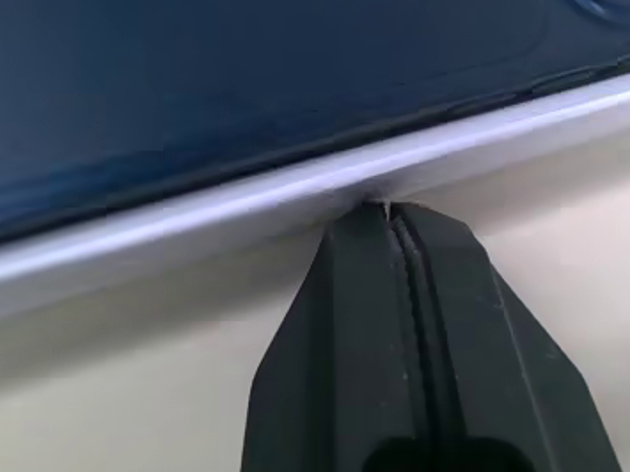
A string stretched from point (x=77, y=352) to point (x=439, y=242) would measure 52 mm.
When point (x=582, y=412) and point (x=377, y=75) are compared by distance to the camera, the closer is point (x=582, y=412).
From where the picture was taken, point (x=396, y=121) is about 86 mm away.
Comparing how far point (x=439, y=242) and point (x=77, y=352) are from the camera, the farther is point (x=77, y=352).
